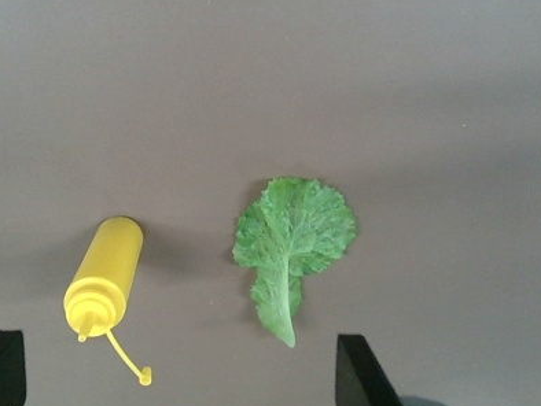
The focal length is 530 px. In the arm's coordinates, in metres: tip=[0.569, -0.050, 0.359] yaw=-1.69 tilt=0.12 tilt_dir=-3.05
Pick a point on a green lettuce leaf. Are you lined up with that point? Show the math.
Green lettuce leaf: at (297, 229)
Going straight down, the gripper lands at: (195, 129)
Gap right in the picture ≈ 0.098 m
Gap up in the picture ≈ -0.098 m
Picture right, in the arm's axes = (cos(yaw), sin(yaw)) = (cos(-1.69), sin(-1.69)) = (-0.119, -0.993)
Picture up, in the arm's axes = (-sin(yaw), cos(yaw)) = (0.993, -0.119)
Move = gap right × picture right + gap up × picture up = 0.098 × (-0.119, -0.993) + (-0.098) × (0.993, -0.119) = (-0.109, -0.086) m
Target = tip + move = (0.569, -0.050) + (-0.109, -0.086) = (0.460, -0.136) m
Distance to move = √((-0.109)² + (-0.086)²) = 0.139 m
Lined up (within 0.02 m)? 0.139 ≥ 0.02, so no
